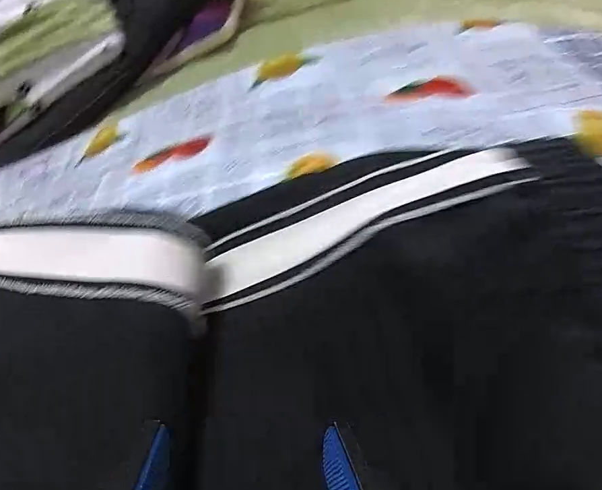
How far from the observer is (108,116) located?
0.576 metres

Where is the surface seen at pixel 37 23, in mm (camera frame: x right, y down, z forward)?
(-375, -364, 478)

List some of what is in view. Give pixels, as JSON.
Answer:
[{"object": "pants", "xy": [440, 340]}]

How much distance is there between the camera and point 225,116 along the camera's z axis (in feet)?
1.374

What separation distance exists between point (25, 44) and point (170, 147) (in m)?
0.359

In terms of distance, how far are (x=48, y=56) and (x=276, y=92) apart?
375 millimetres

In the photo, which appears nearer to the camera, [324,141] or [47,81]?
[324,141]

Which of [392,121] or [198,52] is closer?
[392,121]

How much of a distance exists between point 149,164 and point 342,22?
38.6 centimetres

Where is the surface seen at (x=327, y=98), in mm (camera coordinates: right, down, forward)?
(28, -142, 385)

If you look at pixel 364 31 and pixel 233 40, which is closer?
pixel 364 31

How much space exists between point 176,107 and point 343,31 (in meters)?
0.259

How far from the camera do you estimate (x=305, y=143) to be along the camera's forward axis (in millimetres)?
334

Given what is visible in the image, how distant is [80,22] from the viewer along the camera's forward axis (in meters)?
0.509

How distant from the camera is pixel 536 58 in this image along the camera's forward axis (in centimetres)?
35.1

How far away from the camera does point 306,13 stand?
652 millimetres

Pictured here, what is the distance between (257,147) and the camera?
347 millimetres

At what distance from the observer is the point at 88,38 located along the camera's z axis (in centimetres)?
52.0
